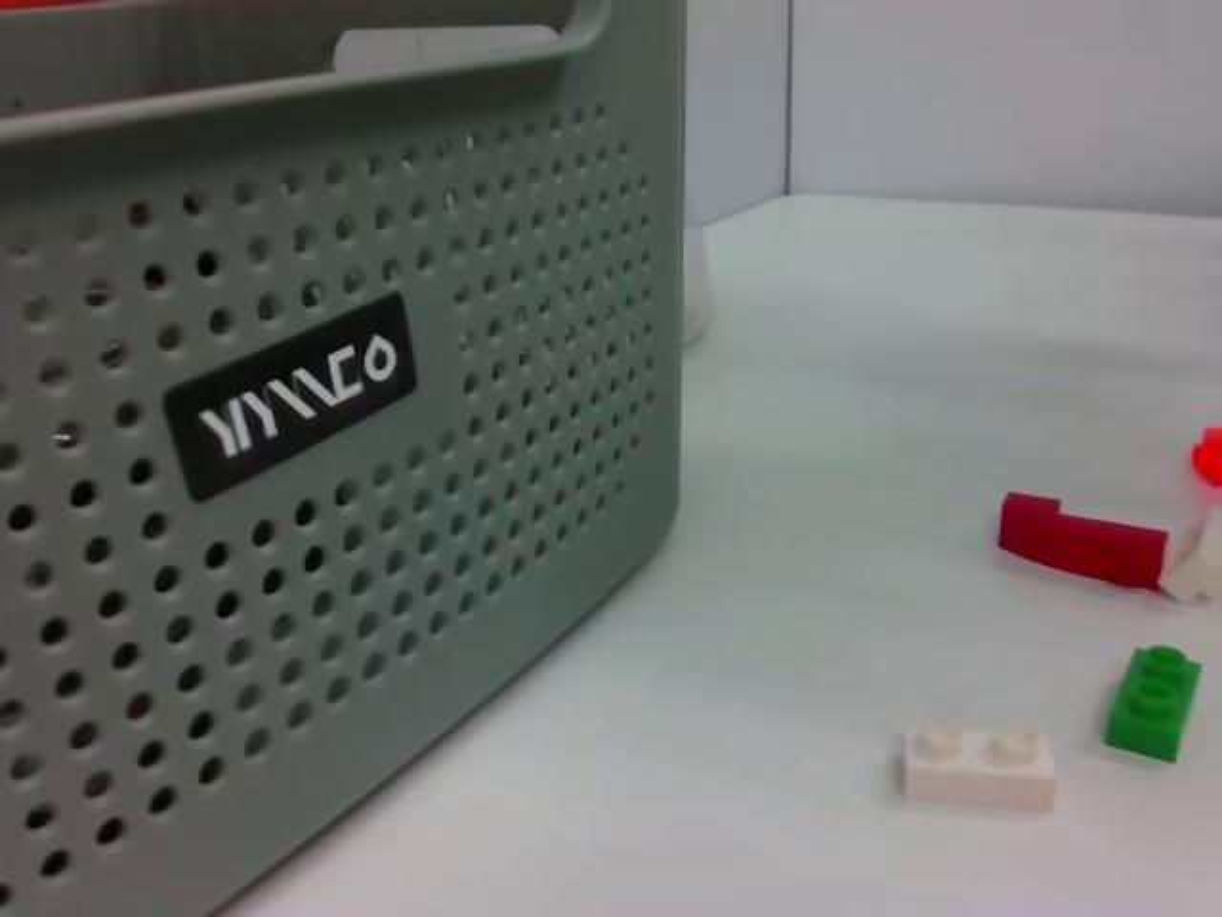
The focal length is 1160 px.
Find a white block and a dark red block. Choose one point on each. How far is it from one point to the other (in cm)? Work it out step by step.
White block: at (978, 767), depth ≈ 25.9 cm
Dark red block: at (1083, 541), depth ≈ 34.9 cm
Difference across the image ≈ 7.5 cm
Depth difference = 34.9 − 25.9 = 9.0 cm
Total distance = √(difference across the image² + depth difference²) = √(7.5² + 9.0²) = 11.7 cm
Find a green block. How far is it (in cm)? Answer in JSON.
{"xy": [1156, 702], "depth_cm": 27.2}
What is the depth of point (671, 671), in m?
0.32
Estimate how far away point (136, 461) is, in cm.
19.6
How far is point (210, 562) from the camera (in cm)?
21.1
